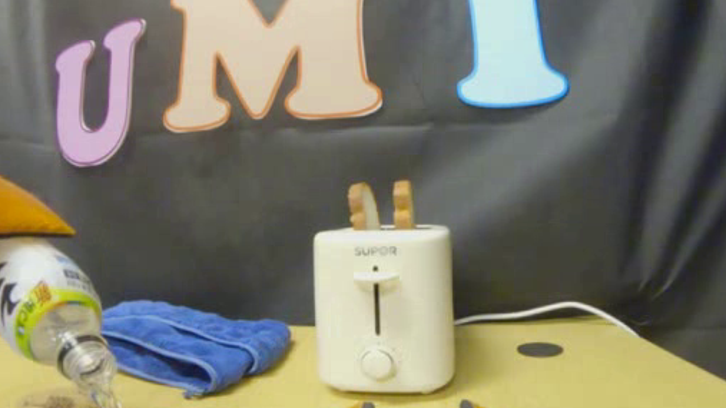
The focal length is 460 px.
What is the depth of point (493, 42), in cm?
73.5
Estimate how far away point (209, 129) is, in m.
0.753
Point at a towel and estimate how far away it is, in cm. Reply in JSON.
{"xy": [189, 350], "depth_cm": 43.5}
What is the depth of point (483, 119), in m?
0.744
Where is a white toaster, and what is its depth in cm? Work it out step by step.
Pixel: (381, 266)
Endpoints: (315, 312), (451, 308)
Size in pixels = sqrt((451 - 315)**2 + (312 - 308)**2) = 136 px
True size ~ 13.3 cm
Distance from the camera = focal length * true size / size in pixels = 460 * 13.3 / 136 = 45.0 cm
